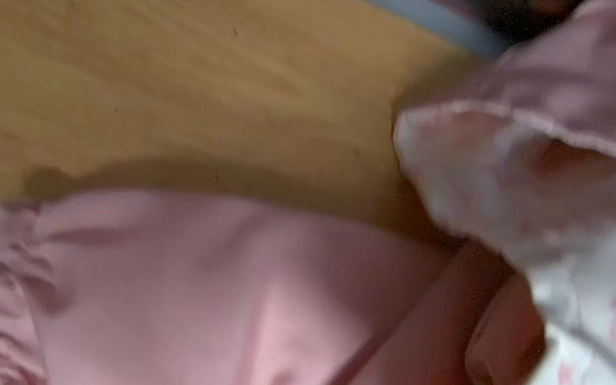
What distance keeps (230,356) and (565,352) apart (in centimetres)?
11.3

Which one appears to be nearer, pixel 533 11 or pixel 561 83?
pixel 561 83

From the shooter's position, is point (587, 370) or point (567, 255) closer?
point (587, 370)

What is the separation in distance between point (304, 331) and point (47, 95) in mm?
156

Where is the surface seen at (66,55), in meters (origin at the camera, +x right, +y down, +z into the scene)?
(-0.116, -0.060, 0.224)

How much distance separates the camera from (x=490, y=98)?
0.237m

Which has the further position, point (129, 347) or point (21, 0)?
point (21, 0)

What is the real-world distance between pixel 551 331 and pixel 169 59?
199 millimetres

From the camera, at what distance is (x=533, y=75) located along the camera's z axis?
250mm

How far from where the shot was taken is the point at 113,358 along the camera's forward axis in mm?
157

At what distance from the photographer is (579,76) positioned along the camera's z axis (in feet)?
0.823

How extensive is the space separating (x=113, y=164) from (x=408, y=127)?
15.0 cm

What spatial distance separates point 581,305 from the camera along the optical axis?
0.499ft

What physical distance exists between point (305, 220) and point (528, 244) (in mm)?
93

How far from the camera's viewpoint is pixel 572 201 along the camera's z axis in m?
0.195

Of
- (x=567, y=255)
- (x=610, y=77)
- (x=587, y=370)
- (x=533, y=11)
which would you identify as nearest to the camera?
(x=587, y=370)

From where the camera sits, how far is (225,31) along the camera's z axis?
256 mm

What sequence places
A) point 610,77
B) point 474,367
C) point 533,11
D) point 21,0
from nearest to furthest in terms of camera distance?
point 474,367 → point 21,0 → point 610,77 → point 533,11

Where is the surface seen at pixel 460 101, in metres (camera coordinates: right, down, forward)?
(0.070, -0.037, 0.244)

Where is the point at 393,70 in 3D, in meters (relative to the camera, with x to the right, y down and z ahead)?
(0.045, -0.060, 0.284)

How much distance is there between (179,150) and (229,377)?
107 millimetres

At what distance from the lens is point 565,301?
151mm

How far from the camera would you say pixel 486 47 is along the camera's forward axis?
0.315 meters
